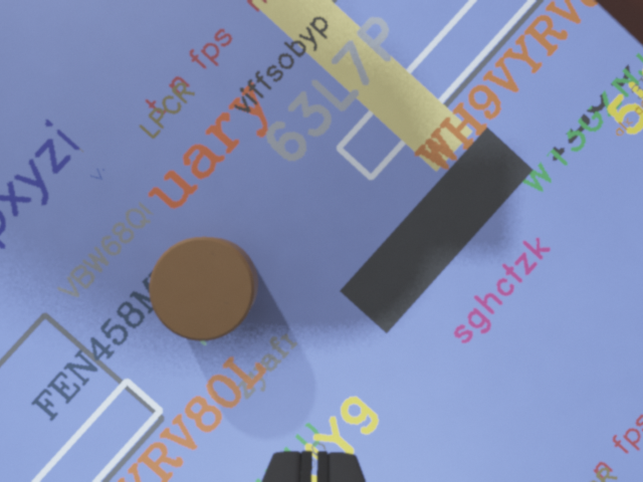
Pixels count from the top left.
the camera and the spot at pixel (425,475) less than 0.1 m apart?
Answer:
no
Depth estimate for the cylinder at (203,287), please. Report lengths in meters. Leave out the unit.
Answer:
0.196
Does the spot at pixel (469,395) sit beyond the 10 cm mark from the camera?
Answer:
yes
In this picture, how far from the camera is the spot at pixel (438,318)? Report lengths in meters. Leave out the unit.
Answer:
0.227
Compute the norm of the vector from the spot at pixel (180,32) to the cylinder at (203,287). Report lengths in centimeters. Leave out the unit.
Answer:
9.6
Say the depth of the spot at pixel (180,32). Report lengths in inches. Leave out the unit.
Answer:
8.7
